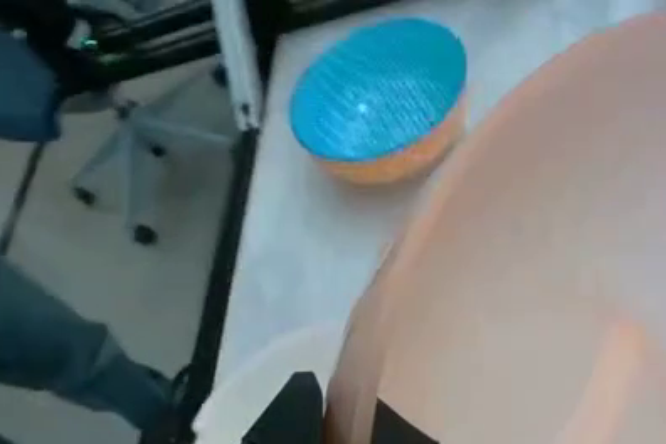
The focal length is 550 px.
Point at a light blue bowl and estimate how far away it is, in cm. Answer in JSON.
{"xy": [379, 89], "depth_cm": 41.0}
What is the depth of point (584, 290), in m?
0.137
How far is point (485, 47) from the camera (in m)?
0.411
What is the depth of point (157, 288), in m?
1.652
